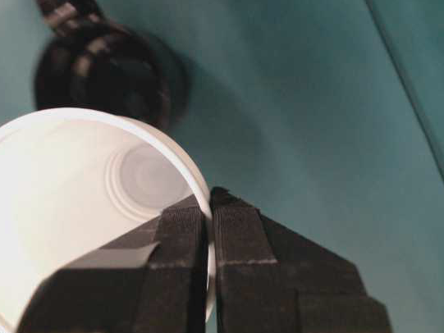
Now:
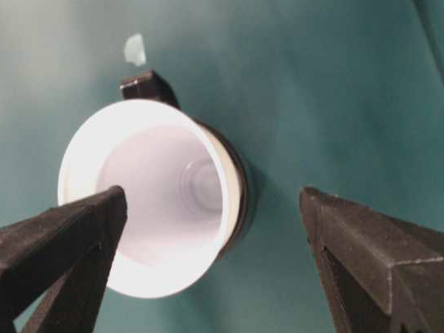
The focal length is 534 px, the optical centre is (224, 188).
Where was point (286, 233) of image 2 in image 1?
[221, 115]
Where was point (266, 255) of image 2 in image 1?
[207, 137]
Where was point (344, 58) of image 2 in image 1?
out of view
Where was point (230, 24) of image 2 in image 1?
out of view
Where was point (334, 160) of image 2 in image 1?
[256, 42]
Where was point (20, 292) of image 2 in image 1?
on the gripper
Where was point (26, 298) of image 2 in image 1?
on the gripper
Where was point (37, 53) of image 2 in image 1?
out of view
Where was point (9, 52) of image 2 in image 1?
out of view
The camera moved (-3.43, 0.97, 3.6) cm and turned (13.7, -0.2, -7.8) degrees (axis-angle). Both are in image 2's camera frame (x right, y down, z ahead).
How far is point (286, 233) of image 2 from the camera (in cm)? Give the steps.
In image 1: (221, 115)
Lens distortion: small
Without the rotation = (221, 115) rotated by (-13.7, 0.2, 7.8) degrees = (224, 243)
Disparity in x = 224 − 286 = -62 px
Pixels from centre = 224 − 224 = 0 px
Depth = (focal length × move right − pixels from centre × move ahead) / disparity = (534 × (-3.43) − 0 × 3.6) / (-62) = (-1831.62 − 0) / (-62) = -1831.62 / (-62) = 29.5 cm
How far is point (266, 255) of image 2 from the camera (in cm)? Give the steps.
In image 1: (207, 137)
Lens distortion: small
Without the rotation = (207, 137) rotated by (-13.7, 0.2, 7.8) degrees = (207, 263)
Disparity in x = 207 − 266 = -59 px
Pixels from centre = 207 − 224 = -17 px
Depth = (focal length × move right − pixels from centre × move ahead) / disparity = (534 × (-3.43) − (-17) × 3.6) / (-59) = (-1831.62 − (-61.2)) / (-59) = -1770.42 / (-59) = 30.0 cm
